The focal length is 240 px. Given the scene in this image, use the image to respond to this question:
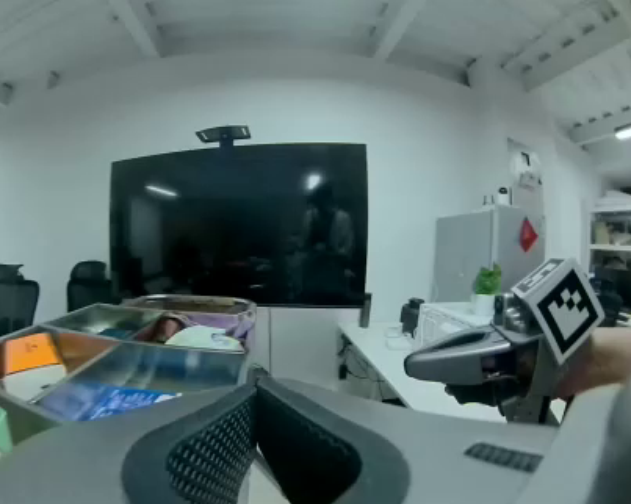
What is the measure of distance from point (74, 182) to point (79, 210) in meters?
0.233

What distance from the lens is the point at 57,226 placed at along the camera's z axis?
3.579 ft

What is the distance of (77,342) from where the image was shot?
273 mm

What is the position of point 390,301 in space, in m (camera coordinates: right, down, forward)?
(0.531, 0.337, 1.661)

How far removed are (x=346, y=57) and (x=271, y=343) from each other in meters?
2.151

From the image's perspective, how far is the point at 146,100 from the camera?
4.087 feet

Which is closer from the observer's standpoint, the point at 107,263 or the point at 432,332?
the point at 432,332

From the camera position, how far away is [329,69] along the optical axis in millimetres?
1539

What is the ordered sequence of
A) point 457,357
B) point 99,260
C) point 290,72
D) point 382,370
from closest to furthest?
point 457,357 → point 382,370 → point 99,260 → point 290,72

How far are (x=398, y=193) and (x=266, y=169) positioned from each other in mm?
1045

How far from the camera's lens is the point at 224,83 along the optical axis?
1374 millimetres

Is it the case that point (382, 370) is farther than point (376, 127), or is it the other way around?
point (376, 127)

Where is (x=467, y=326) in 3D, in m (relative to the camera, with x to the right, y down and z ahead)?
(0.569, 0.259, 0.820)

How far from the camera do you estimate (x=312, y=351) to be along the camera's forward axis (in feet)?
4.949

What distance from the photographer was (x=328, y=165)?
0.990m

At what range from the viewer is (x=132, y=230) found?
2.909ft

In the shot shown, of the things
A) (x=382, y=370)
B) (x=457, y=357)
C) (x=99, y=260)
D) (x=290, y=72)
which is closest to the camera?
(x=457, y=357)

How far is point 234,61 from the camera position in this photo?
138.1cm

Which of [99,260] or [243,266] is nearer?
[243,266]

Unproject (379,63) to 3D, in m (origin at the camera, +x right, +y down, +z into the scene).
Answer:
(0.573, -1.459, 1.632)

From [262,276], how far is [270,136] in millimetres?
988

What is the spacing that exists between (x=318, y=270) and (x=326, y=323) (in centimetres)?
65.5

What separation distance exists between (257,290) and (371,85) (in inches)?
66.49
